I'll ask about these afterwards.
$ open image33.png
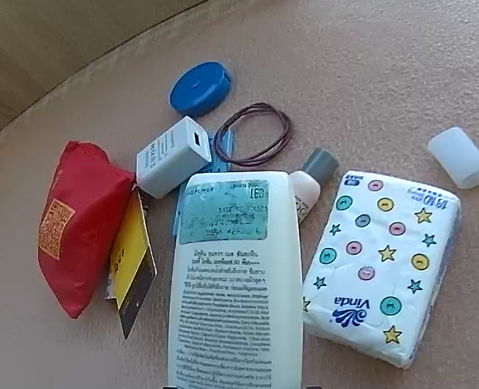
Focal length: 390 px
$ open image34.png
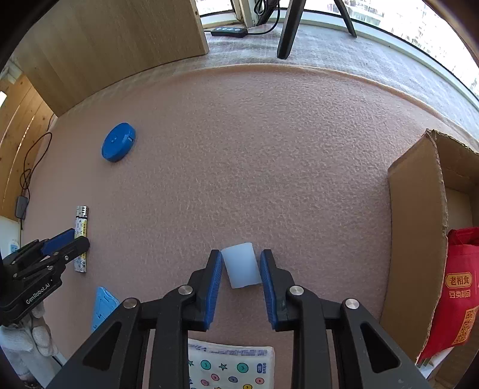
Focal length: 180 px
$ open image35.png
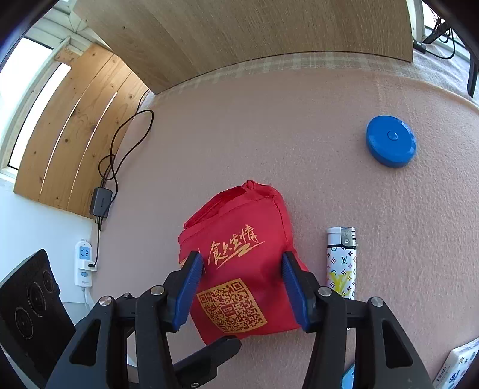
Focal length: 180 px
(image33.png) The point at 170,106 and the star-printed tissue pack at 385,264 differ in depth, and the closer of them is the star-printed tissue pack at 385,264.
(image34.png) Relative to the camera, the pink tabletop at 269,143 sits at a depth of 145 mm.
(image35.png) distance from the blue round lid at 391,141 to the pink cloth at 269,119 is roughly 129 mm
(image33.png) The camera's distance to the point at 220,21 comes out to 352 mm.
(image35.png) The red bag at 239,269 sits 109 mm from the camera.
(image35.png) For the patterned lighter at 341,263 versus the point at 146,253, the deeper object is the point at 146,253.
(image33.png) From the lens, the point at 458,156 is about 168 mm away.
